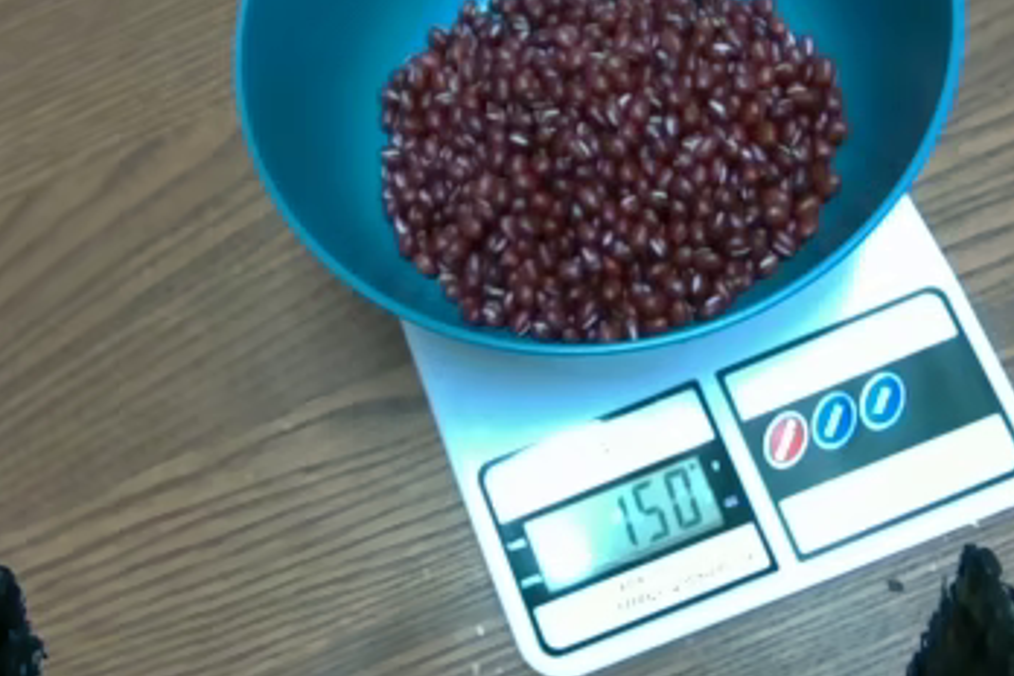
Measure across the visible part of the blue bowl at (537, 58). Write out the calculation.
Real size ≈ 16.5 cm
Opposite edges: (237, 58), (960, 58)
Size in the image = 960 - 237 = 723 px
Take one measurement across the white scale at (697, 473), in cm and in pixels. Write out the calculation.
Real size ≈ 15.4 cm
Opposite edges: (467, 511), (980, 326)
Size in the image = √((980 - 467)² + (511 - 326)²) = 545 px
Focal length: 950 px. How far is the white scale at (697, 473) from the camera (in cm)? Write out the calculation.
Distance from the camera = focal length · real size / size in the image = 950 · 15.4 / 545 = 26.8 cm
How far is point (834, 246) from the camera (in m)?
0.205
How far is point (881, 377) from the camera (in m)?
0.264
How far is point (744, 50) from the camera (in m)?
0.266
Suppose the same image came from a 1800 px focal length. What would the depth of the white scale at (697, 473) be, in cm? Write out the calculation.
Distance from the camera = focal length · real size / size in the image = 1800 · 15.4 / 545 = 50.9 cm
